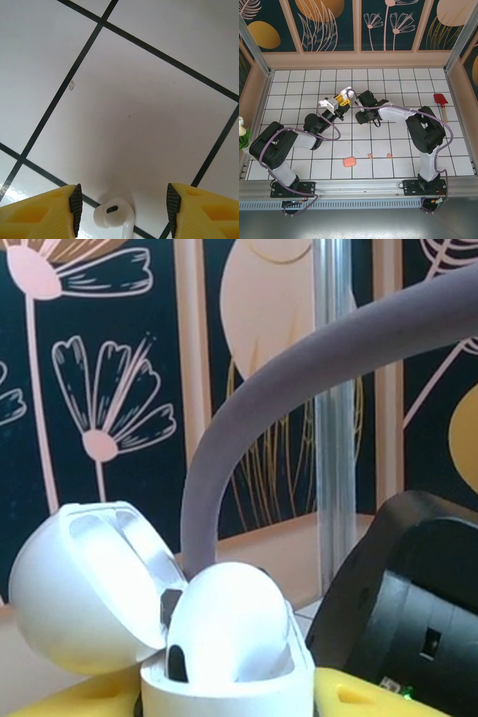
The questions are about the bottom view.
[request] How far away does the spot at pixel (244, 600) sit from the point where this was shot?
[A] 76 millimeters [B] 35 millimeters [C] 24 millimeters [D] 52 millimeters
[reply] A
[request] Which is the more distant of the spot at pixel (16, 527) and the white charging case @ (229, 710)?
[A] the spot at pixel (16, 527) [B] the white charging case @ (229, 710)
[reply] A
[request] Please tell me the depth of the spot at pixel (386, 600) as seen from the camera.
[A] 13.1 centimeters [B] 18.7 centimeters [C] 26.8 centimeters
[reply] A
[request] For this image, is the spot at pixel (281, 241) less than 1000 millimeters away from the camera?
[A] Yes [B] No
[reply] A
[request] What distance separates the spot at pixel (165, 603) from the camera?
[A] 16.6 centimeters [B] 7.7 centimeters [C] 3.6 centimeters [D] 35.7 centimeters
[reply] B
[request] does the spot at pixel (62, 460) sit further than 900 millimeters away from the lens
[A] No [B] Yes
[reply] A
